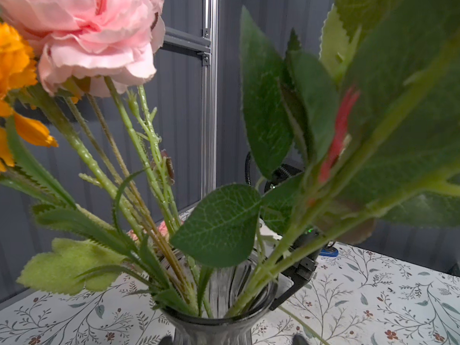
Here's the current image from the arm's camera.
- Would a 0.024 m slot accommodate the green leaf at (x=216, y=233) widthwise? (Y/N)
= N
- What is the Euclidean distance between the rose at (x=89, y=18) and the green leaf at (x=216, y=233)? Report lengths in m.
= 0.107
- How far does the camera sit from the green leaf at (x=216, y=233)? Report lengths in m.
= 0.100
